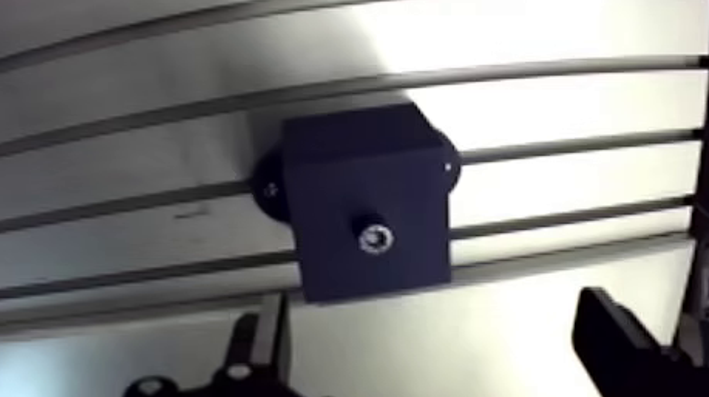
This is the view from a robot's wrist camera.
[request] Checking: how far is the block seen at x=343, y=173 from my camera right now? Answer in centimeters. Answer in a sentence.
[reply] The block seen at x=343, y=173 sits 26.4 cm from the camera.
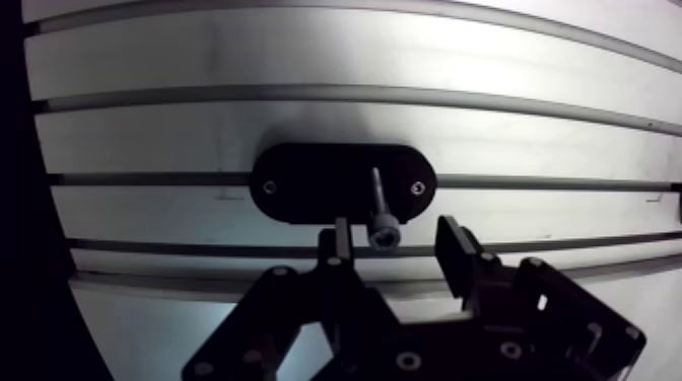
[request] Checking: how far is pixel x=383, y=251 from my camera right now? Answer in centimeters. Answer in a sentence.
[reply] Pixel x=383, y=251 sits 24.7 cm from the camera.
